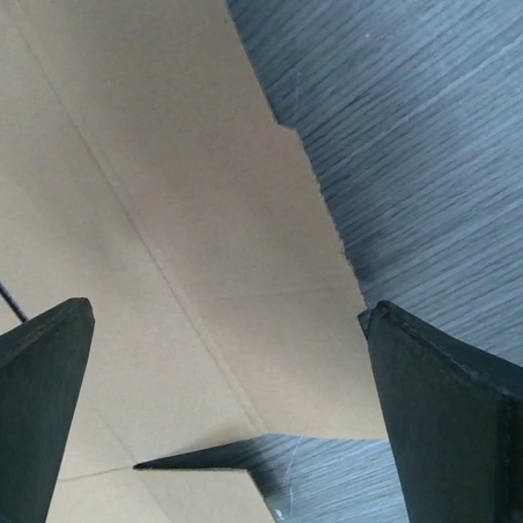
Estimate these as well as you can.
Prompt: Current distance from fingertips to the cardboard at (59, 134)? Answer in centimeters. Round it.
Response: approximately 7cm

